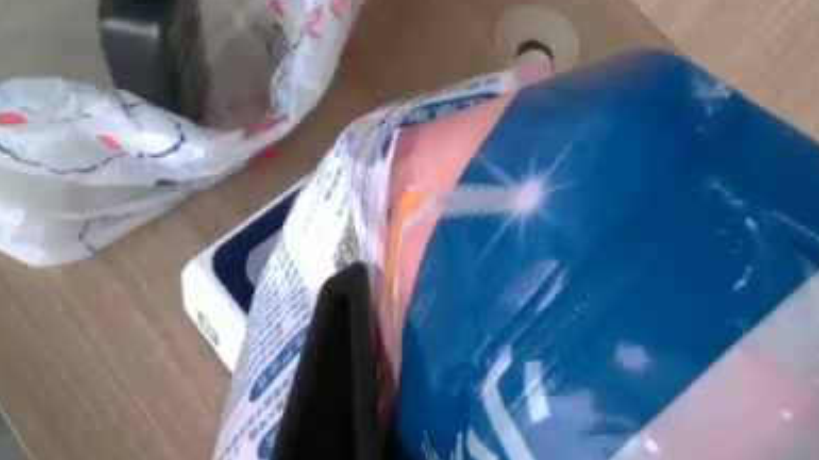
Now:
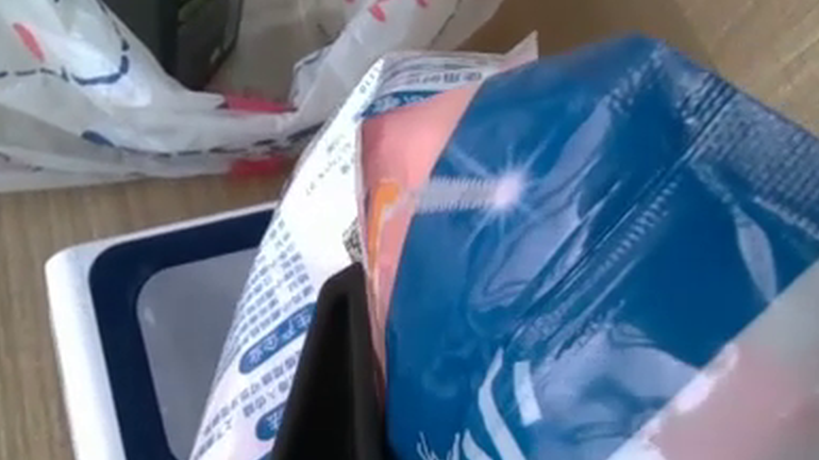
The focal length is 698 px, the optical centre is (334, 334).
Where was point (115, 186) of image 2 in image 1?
[178, 206]
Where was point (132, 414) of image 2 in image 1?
hidden
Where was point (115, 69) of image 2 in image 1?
[176, 141]
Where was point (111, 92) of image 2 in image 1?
[178, 156]
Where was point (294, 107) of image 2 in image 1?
[284, 115]
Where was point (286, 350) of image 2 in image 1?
hidden
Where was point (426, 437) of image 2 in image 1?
on the gripper
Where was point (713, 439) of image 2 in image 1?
on the gripper
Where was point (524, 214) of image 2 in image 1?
moved
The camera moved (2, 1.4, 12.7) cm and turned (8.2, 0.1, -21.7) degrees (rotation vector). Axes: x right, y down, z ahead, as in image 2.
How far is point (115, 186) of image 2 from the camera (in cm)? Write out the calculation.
In image 1: (178, 206)
Lens distortion: small
Corrected for the turn = (178, 206) rotated by (-8.2, -0.1, 21.7) degrees = (219, 257)
Parallax in x = 219 - 115 = 104 px
Pixels from centre = 219 - 334 = -115 px
Depth = (focal length * move right - pixels from centre * move ahead) / parallax = (698 * 2 - (-115) * 12.7) / 104 = (1396 - (-1460.5)) / 104 = 2856.5 / 104 = 27.5 cm
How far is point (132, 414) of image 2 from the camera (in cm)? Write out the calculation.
In image 1: hidden, so can't triangulate
Depth by eye ~ 20.0 cm
